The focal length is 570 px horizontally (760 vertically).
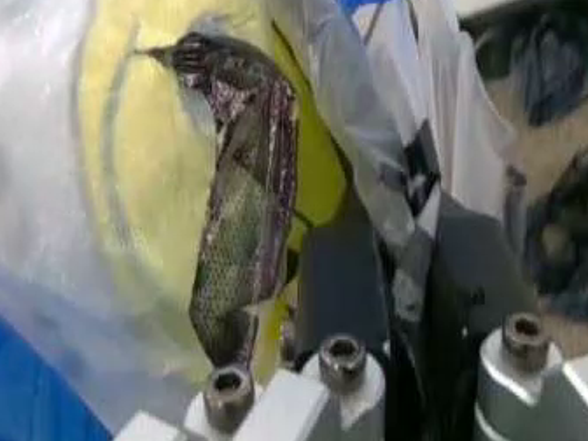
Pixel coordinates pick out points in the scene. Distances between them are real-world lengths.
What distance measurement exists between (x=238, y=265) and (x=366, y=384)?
43 mm

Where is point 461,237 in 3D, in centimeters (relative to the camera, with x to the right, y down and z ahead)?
(3.2, 0.2, 10.9)

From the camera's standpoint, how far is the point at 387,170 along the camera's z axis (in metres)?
0.12

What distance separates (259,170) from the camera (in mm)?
117

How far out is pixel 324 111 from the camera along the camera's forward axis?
12.0 cm

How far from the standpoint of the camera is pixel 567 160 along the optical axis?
40.0cm

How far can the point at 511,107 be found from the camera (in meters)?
0.44

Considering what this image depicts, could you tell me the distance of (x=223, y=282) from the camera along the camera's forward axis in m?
0.12

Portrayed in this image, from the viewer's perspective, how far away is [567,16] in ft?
1.35

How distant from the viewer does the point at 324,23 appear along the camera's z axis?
0.12 meters

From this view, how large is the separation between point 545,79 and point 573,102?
0.02 m

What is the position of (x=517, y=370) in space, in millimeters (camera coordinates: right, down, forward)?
(34, 17, 85)

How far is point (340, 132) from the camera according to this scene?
119 millimetres

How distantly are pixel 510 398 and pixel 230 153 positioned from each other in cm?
6.4

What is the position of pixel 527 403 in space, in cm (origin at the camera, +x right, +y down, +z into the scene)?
(3.4, 2.0, 8.3)
